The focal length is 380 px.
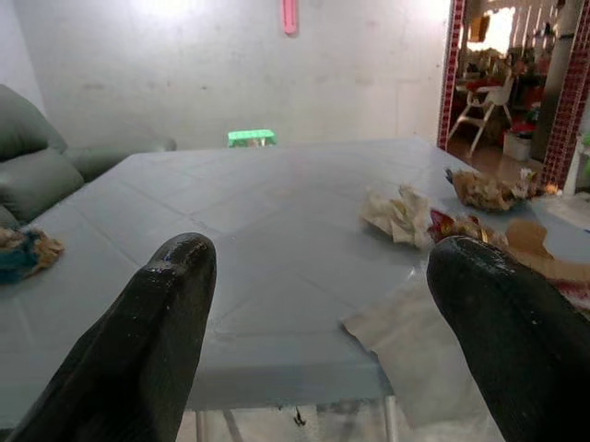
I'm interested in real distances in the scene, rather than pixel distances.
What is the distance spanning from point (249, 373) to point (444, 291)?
0.696 ft

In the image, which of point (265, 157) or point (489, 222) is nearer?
point (489, 222)

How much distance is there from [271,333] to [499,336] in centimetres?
25.0

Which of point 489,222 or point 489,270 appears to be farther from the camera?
point 489,222

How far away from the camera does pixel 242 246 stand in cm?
44.8

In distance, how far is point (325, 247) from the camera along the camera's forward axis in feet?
1.429

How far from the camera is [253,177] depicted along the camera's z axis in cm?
76.8

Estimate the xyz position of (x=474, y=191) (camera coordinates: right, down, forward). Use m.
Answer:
(0.255, -0.039, 0.535)

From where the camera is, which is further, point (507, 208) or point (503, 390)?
point (507, 208)

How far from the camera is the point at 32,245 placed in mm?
409

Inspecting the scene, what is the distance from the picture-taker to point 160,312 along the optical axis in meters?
0.065

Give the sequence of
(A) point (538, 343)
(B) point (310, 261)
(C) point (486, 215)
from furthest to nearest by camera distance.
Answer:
(C) point (486, 215) → (B) point (310, 261) → (A) point (538, 343)

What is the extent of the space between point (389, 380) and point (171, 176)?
663mm

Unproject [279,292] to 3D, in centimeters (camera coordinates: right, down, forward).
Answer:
(-1.7, 7.0, 35.6)

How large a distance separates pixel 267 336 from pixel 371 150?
66.8 centimetres

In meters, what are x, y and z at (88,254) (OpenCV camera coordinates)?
(-0.251, 0.044, 0.447)

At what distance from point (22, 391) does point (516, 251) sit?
45.3 centimetres

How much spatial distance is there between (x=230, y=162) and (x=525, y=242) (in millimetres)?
632

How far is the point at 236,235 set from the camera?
1.574 ft

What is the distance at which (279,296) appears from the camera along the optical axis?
35.0 cm

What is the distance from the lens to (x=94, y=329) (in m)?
0.063

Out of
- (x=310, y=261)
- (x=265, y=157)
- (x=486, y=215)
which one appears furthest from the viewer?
(x=265, y=157)

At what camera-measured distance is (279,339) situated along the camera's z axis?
29.8cm
